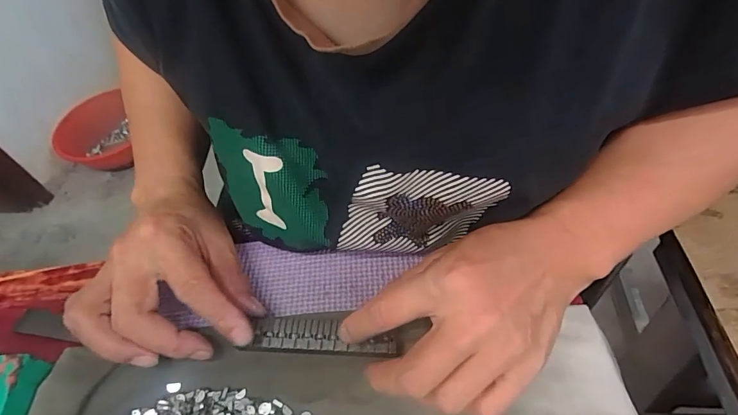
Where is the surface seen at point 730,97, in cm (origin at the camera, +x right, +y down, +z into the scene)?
(18.8, -5.7, 21.3)

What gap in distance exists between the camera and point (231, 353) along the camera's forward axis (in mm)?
255

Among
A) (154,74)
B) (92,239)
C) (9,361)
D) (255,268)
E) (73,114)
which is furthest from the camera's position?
(73,114)

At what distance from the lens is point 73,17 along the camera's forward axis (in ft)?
4.701

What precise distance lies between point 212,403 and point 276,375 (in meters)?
0.037

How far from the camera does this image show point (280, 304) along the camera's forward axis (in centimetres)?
27.4

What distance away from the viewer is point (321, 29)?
18.6 centimetres

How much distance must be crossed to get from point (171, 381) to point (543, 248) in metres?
0.228

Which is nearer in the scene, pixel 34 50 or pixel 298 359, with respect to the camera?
pixel 298 359

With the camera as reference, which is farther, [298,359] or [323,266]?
[323,266]

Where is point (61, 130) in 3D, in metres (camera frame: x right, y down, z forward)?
(-1.067, -0.266, 1.425)

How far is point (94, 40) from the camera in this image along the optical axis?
1.502 meters

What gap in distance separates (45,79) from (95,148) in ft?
0.897

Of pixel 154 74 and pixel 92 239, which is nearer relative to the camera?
pixel 154 74

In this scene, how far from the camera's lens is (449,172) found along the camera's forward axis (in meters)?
0.202

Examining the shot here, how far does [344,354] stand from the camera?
243 millimetres

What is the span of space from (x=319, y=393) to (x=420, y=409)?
5.7cm

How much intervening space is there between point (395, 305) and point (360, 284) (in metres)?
0.077

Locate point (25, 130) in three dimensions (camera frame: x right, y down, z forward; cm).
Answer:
(-110.7, -24.7, 132.1)

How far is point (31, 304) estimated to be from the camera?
30.2 centimetres

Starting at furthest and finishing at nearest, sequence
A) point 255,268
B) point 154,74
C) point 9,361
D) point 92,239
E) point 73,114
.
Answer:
point 73,114 > point 92,239 > point 154,74 > point 255,268 > point 9,361

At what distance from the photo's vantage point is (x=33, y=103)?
52.51 inches

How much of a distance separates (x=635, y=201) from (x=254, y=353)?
24.0 centimetres
